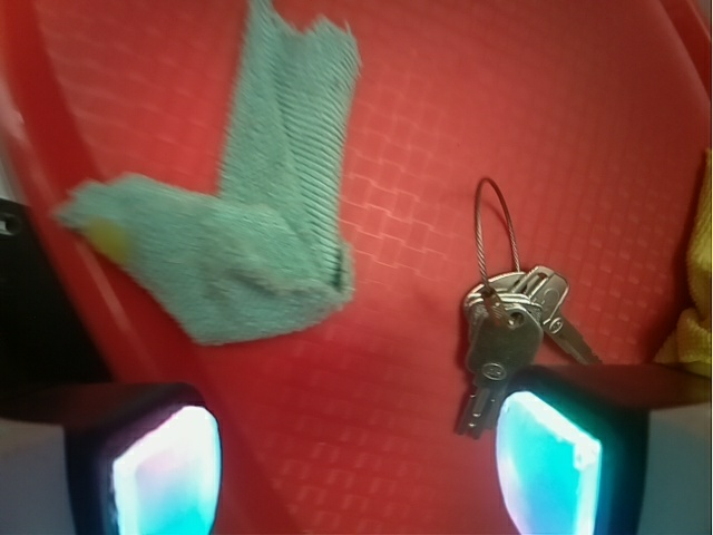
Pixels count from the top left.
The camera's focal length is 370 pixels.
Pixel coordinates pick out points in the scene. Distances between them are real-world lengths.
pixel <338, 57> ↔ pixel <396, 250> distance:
6 cm
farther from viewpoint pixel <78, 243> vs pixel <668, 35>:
pixel <668, 35>
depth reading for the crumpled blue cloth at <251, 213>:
11 cm
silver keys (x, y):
<509, 336>
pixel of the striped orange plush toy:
not in the image
